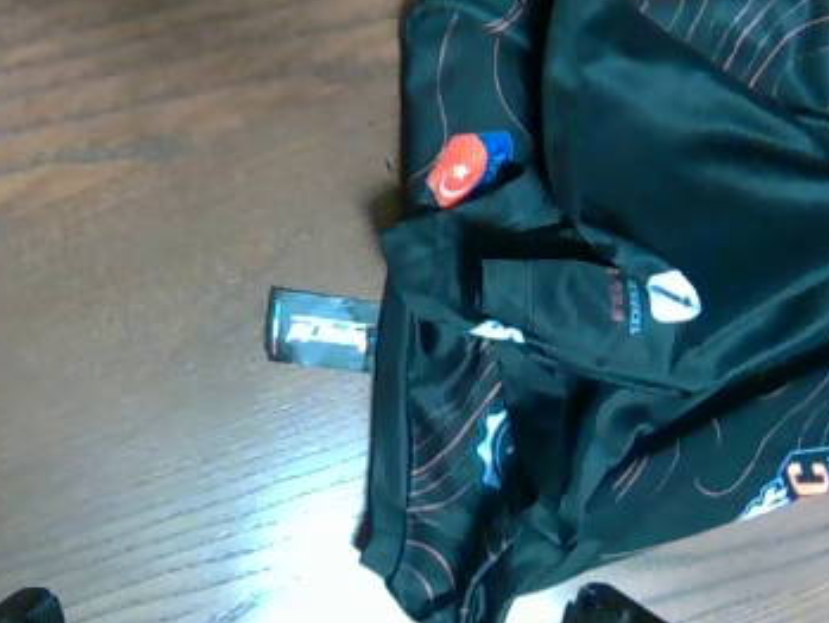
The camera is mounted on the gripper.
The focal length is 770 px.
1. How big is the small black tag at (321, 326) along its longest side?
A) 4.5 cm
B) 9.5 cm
A
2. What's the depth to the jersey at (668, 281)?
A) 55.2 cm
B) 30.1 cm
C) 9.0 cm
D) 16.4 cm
B
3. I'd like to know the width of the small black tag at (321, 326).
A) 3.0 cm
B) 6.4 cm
A
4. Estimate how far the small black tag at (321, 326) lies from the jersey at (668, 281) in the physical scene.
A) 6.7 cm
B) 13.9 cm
B
